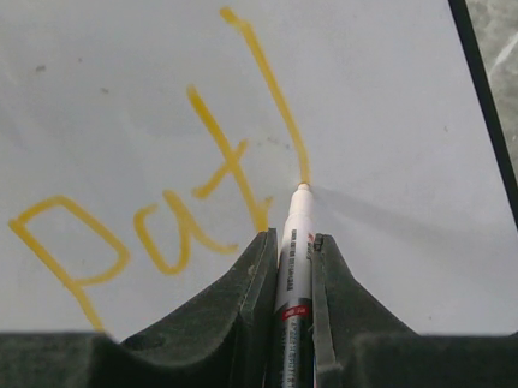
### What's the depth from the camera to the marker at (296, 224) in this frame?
14.5cm

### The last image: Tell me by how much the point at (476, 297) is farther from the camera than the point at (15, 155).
5.7cm

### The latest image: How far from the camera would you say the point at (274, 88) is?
16.2cm

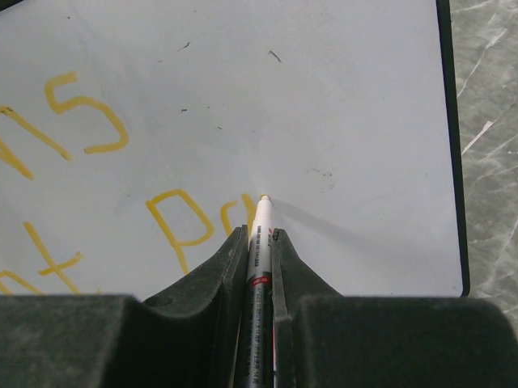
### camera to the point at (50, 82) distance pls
15.3cm

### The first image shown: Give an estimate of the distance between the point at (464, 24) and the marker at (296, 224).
8.4cm

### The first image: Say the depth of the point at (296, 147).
17.4cm

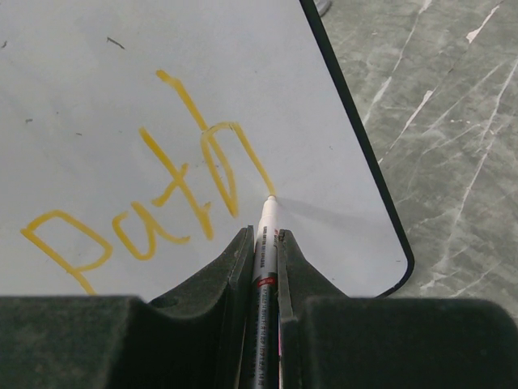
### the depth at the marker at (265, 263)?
11.6cm

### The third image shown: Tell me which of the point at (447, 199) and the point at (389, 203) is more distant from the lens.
the point at (447, 199)

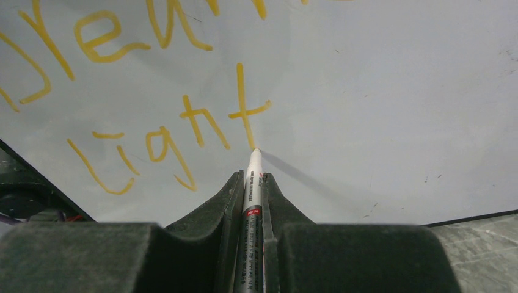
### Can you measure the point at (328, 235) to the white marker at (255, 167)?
12.6cm

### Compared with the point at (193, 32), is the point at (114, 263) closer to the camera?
yes

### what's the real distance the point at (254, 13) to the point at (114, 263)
13.6cm

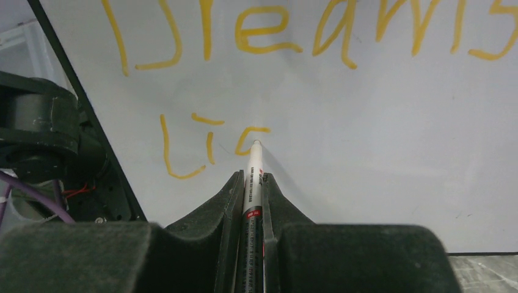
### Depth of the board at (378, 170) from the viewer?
21.4cm

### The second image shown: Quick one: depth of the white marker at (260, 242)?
12.8cm

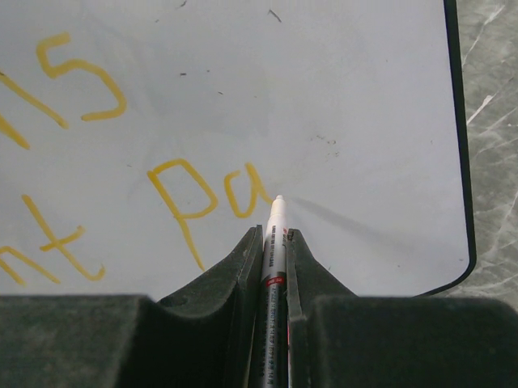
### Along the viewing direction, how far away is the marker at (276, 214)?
16.8cm

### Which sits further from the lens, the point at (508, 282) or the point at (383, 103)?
the point at (508, 282)

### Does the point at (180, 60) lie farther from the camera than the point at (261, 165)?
no

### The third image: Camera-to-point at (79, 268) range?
18.6cm

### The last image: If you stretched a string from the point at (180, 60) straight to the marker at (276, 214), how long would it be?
8.3cm

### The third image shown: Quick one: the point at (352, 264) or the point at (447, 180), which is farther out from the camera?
the point at (447, 180)

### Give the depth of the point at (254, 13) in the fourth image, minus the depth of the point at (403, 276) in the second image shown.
-10.2cm

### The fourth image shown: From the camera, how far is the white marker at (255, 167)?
15.9cm

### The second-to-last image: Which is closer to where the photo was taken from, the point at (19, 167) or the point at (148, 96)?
the point at (148, 96)

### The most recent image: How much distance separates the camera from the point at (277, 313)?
9.3cm

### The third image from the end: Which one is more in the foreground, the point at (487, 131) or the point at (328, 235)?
the point at (328, 235)

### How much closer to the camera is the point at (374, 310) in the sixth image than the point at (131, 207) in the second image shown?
15.8cm

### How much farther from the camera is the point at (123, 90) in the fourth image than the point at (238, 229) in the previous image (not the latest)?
5.9cm

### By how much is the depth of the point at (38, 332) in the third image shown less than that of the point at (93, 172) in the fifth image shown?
29.5cm

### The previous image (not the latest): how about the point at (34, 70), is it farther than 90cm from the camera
no

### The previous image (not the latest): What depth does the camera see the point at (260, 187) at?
13.1cm

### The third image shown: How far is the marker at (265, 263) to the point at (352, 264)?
12.6cm

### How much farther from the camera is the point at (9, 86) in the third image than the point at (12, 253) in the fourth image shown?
10.5cm

